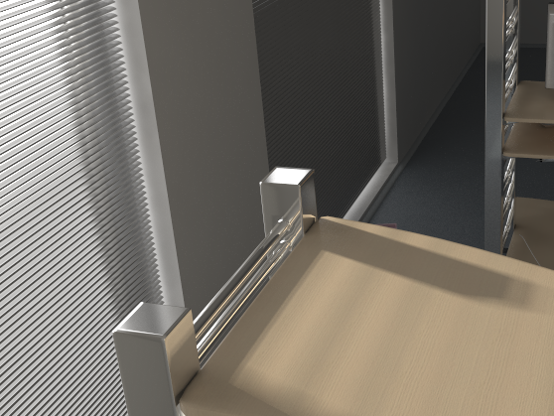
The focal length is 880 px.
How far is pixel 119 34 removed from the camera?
2627mm

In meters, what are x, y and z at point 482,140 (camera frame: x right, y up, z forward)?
(1.39, 0.46, 5.92)

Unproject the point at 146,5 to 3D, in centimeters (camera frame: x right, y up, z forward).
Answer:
(-38, 59, 260)

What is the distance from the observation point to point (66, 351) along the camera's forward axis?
2471 millimetres

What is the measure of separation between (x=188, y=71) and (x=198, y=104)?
13 centimetres

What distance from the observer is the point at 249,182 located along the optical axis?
3399 mm

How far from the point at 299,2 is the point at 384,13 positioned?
4.51ft

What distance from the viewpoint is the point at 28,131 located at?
2.27 meters

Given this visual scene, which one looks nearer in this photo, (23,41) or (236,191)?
(23,41)

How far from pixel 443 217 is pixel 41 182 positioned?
2979mm

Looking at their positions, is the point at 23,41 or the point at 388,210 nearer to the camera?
the point at 23,41

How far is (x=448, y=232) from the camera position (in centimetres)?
470

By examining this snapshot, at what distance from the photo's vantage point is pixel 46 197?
92.3 inches

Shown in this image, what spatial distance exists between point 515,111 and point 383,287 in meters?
2.63

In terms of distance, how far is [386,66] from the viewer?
532 cm

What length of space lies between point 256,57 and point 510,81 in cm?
135

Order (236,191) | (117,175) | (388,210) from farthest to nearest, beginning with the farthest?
(388,210) > (236,191) > (117,175)

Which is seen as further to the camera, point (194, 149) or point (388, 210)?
point (388, 210)

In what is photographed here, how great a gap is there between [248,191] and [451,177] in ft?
7.62

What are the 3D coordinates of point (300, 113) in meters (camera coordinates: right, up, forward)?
(0.11, 0.43, 4.05)

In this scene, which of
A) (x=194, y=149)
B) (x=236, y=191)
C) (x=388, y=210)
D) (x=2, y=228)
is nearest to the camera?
(x=2, y=228)

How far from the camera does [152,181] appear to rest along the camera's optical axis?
281 cm

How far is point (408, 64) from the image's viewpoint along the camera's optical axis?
5.62 metres
